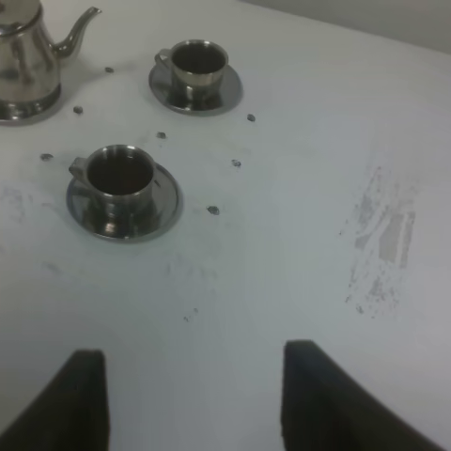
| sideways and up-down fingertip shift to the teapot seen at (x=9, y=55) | 13.9 cm to the left / 2.4 cm up |
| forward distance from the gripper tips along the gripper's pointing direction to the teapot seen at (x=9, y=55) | 41.6 cm |
